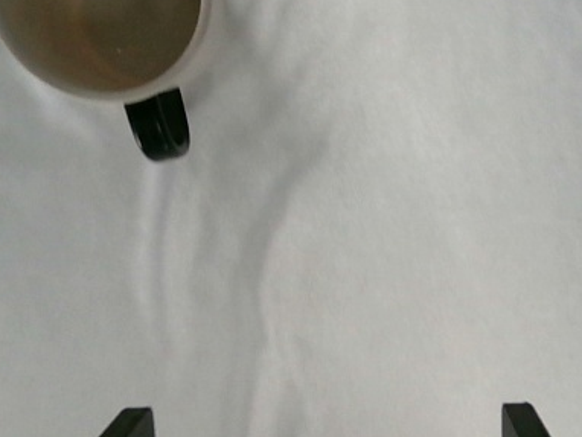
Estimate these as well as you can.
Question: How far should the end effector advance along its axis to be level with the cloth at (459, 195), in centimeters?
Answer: about 22 centimeters

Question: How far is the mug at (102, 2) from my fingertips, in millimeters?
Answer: about 274 millimeters

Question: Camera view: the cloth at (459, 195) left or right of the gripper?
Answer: right

